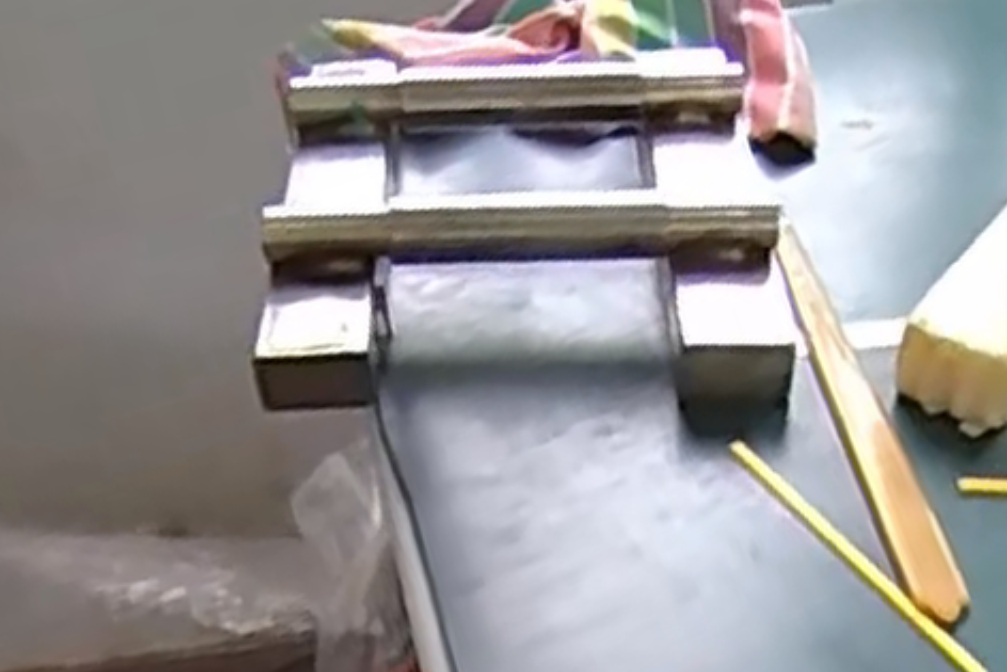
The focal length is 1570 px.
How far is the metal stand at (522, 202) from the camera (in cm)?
57.5
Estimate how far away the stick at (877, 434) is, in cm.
51.8
